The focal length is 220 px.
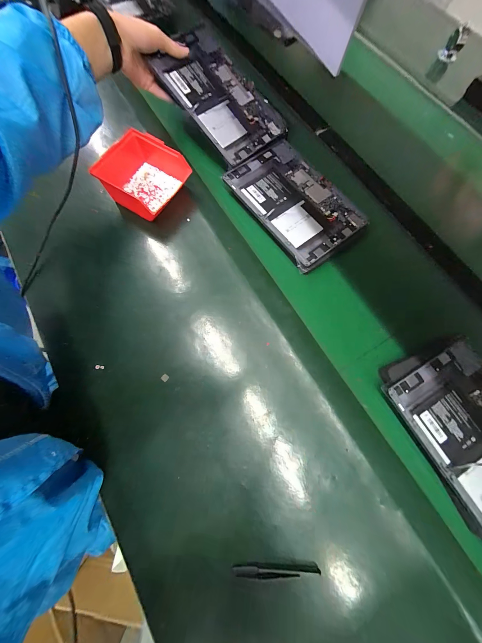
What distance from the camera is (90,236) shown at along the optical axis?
1.333 ft

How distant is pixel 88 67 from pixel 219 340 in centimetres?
46.1

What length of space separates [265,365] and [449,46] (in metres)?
1.031

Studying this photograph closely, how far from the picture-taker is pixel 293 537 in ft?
0.939

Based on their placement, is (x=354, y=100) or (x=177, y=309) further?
(x=354, y=100)

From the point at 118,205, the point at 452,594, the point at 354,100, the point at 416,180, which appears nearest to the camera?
the point at 452,594

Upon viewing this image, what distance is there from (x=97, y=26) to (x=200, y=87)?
0.556 ft

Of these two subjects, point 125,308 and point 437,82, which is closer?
point 125,308

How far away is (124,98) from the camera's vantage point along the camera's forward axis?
488 millimetres

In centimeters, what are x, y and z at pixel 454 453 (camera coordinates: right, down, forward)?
(30.1, 18.7, 30.6)

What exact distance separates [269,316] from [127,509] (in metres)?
0.349

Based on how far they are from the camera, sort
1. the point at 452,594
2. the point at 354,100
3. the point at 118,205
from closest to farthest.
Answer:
the point at 452,594 → the point at 118,205 → the point at 354,100

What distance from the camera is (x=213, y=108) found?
43.1 centimetres

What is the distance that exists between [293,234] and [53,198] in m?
0.491

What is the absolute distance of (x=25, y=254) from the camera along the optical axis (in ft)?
1.473

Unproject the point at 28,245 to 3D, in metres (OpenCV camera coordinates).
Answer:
(-0.446, -0.160, 0.455)

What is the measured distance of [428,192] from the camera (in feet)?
2.596

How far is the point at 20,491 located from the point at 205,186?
1.667 feet

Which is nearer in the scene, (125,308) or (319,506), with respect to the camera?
(319,506)

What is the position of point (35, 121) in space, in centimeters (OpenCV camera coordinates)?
(-26.7, -26.0, 28.2)

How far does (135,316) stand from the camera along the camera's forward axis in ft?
1.281

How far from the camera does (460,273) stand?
1.353ft

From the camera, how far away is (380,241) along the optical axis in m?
0.476
